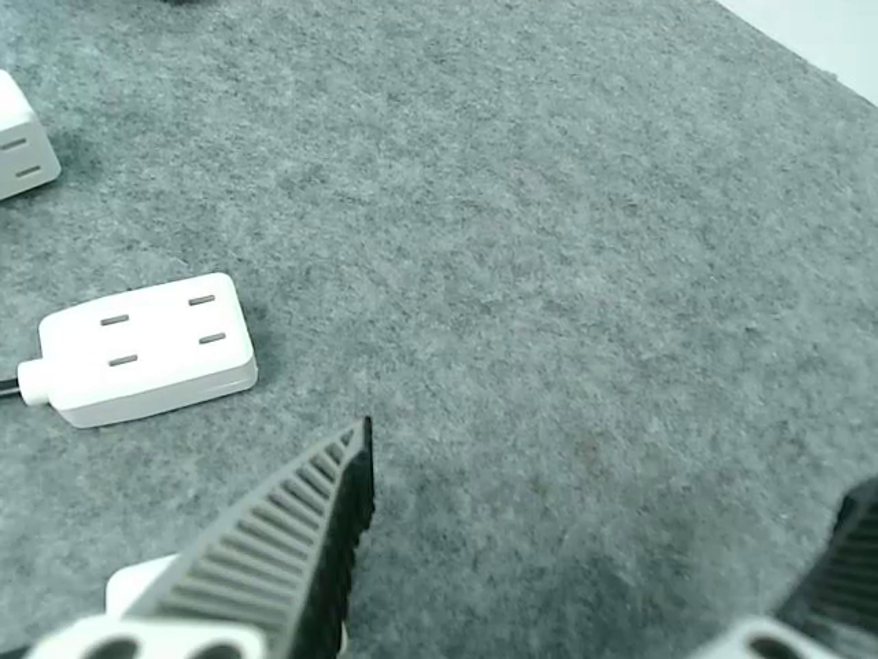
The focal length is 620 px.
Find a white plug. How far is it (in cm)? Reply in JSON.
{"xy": [151, 350], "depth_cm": 16.0}
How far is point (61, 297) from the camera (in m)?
0.180
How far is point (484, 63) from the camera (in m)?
0.284
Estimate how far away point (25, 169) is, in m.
0.181
